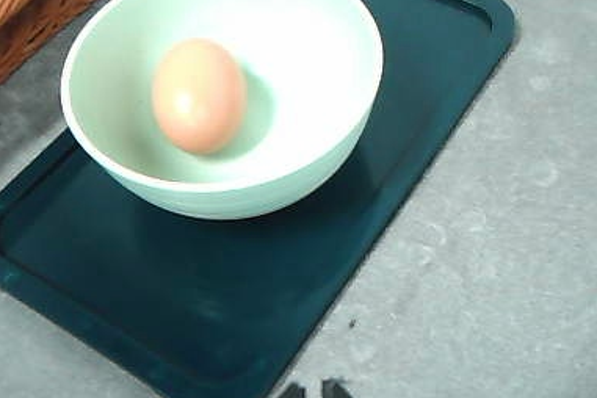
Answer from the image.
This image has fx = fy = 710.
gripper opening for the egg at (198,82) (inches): 1.7
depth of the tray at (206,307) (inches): 11.9
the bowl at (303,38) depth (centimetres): 34.0
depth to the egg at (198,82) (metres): 0.318
